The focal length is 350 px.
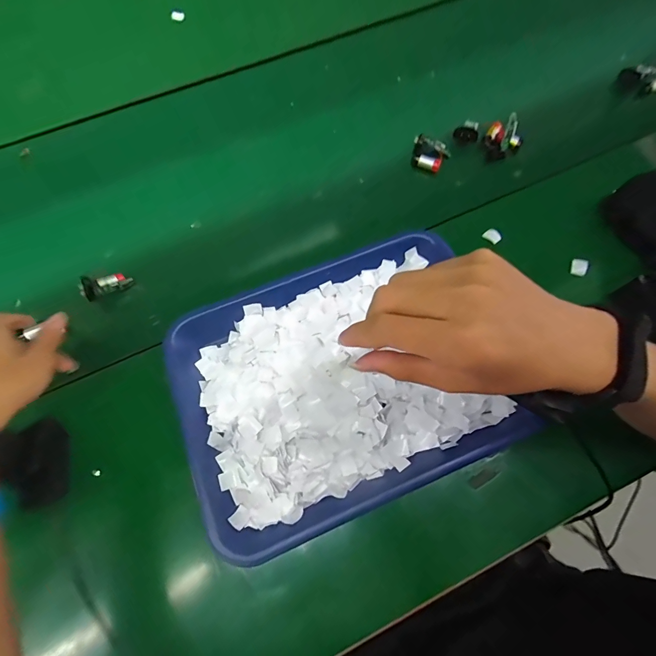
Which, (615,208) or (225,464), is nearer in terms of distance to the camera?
(225,464)

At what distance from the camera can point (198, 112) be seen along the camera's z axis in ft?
2.20

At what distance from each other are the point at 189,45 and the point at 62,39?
212mm

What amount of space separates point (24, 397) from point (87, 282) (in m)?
0.16

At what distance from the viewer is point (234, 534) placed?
0.31 meters

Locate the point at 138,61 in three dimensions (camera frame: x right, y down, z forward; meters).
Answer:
(-0.340, -0.477, 0.633)

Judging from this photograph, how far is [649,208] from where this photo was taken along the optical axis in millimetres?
407

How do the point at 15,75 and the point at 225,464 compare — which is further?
the point at 15,75

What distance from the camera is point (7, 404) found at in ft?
0.92

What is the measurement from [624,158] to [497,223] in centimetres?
16.6

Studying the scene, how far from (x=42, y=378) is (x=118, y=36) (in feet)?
2.12

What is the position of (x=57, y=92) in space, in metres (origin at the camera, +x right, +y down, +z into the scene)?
(-0.475, -0.414, 0.620)

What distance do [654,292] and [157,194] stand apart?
81.2 cm

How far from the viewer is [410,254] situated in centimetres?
42.6

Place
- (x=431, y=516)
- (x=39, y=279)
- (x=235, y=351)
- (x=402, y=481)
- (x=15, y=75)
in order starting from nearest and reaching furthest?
(x=402, y=481) < (x=235, y=351) < (x=431, y=516) < (x=15, y=75) < (x=39, y=279)

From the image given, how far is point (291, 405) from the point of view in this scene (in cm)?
36.1

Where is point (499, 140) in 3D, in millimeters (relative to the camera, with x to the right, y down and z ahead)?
(237, -259, 489)

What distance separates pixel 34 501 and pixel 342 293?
13.37 inches

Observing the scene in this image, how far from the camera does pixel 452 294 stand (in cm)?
17.7

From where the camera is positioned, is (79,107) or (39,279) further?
(39,279)

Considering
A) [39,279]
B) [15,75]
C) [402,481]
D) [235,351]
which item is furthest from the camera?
[39,279]

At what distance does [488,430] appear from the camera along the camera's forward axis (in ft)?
1.12

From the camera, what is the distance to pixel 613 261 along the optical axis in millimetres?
463
